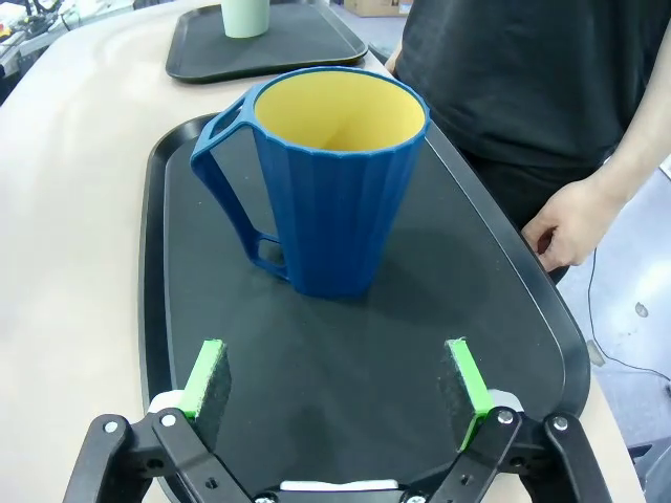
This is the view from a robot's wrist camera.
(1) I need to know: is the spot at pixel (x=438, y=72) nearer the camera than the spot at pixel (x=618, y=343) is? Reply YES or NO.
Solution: YES.
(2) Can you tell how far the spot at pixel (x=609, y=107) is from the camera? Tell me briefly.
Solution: Roughly 30.4 centimeters.
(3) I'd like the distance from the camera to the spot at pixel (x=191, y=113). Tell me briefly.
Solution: Roughly 36.6 centimeters from the viewpoint.
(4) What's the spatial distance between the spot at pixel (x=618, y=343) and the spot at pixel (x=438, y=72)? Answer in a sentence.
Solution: That's roughly 132.4 centimeters.
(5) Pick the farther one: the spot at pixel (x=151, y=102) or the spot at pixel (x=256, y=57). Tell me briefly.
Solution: The spot at pixel (x=256, y=57), I'd say.
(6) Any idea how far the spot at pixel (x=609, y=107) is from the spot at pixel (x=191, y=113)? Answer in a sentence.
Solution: That's roughly 45.0 centimeters.
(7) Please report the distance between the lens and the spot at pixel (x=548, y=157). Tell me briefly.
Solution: Estimated at 36.5 centimeters.
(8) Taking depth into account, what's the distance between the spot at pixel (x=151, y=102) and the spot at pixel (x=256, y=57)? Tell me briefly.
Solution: About 15.4 centimeters.
